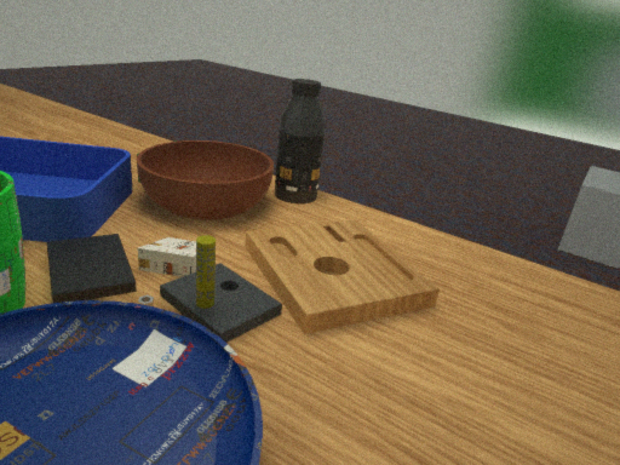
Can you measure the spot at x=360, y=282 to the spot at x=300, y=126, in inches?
8.0 in
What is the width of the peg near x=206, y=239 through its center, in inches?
0.5 in
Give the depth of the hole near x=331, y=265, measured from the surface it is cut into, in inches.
0.6 in
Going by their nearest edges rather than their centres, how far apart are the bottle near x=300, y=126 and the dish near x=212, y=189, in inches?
0.4 in
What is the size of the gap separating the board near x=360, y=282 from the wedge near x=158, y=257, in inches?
1.0 in
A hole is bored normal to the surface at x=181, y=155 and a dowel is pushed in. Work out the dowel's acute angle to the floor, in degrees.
10°
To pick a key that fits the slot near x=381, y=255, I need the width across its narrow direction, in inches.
0.6 in
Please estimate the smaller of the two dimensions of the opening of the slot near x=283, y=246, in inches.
0.6 in
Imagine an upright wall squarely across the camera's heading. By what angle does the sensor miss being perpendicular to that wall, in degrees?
64°
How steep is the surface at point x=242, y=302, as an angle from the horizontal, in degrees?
0°
